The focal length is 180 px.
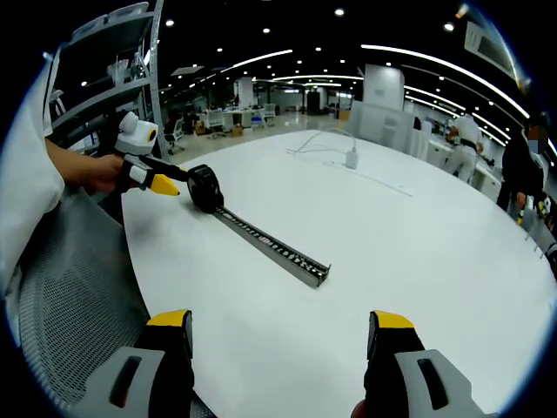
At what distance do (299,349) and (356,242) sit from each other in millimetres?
173

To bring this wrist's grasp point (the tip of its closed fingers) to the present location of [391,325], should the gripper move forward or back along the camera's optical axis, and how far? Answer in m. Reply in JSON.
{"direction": "back", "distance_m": 0.044}

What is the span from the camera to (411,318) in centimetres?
15.6

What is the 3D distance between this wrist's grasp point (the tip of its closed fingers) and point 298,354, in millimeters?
68

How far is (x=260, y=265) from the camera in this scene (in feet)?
0.760

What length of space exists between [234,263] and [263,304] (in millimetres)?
71

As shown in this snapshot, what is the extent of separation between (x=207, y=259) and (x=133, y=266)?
14.2cm

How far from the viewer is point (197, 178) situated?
1.046ft

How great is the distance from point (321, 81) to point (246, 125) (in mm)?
2882

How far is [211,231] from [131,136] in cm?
22.0

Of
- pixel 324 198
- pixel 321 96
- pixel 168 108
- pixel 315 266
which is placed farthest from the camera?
pixel 321 96

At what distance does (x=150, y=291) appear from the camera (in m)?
0.190

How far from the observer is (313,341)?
6.01 inches

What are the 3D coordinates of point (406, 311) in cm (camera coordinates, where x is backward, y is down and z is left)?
(-16.5, 10.8, -15.1)

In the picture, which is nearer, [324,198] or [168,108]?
[324,198]

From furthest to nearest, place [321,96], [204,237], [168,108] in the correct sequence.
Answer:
[321,96]
[168,108]
[204,237]

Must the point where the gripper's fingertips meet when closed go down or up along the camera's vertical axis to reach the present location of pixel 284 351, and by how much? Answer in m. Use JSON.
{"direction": "down", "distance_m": 0.063}

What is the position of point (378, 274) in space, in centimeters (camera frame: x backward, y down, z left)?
(-21.1, 7.0, -12.9)

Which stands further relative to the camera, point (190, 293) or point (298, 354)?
point (190, 293)

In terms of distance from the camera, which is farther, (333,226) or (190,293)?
(333,226)

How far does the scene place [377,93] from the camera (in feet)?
9.956

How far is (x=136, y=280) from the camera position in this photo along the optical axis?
0.713 ft

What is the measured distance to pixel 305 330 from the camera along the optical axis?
0.535ft

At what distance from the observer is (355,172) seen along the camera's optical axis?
456 mm

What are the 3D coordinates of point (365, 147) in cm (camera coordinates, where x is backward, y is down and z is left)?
(-67.4, -31.3, -36.2)

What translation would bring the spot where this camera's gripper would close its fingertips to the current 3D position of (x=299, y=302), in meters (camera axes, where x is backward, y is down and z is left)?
(-0.064, 0.027, -0.018)

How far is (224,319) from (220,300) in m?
0.025
